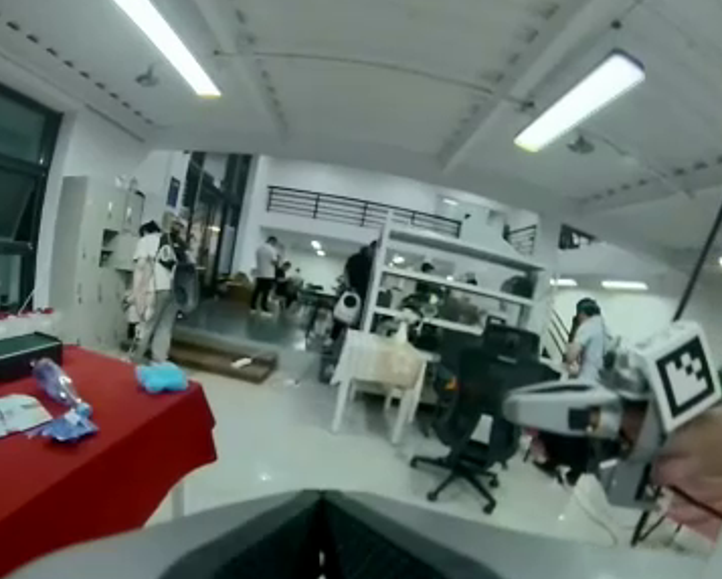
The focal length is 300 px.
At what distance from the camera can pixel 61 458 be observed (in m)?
0.323

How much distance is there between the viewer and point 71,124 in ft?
7.366

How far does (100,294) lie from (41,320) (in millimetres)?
701

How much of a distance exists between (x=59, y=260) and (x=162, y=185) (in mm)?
2271

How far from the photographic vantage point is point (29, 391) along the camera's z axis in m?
0.456

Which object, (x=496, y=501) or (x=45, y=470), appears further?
(x=496, y=501)

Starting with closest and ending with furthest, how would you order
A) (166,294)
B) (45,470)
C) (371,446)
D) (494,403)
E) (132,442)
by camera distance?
(45,470) < (132,442) < (494,403) < (371,446) < (166,294)

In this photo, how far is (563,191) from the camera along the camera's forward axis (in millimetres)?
3804

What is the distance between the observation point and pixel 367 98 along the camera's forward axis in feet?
9.197

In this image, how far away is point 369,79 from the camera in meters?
2.499

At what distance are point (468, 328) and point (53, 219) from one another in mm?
4484

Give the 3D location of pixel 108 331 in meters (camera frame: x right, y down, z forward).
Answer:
(-2.852, 0.371, 2.750)

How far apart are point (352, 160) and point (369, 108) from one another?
2.813ft

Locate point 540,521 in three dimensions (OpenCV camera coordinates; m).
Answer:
(1.273, 1.463, 1.569)

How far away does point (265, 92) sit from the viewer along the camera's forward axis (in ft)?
8.639

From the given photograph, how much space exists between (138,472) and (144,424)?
0.380 feet

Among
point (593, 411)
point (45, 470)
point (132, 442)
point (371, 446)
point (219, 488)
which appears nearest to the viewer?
point (593, 411)

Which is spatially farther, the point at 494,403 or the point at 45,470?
the point at 494,403

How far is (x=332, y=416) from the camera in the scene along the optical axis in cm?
263.5

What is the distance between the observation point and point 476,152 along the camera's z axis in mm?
3498

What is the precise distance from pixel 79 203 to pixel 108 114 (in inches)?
48.40

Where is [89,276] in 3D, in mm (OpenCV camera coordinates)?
(-2722, -251, 2428)
